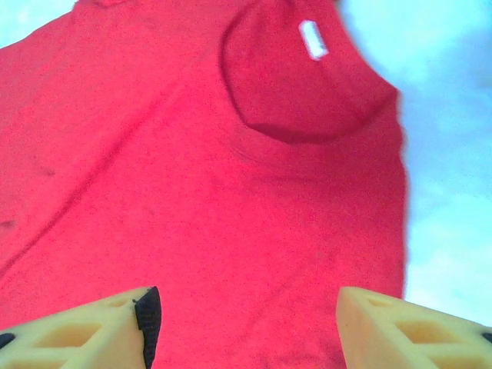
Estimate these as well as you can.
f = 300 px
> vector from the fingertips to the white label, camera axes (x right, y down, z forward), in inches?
(1.9, -6.1, 5.5)
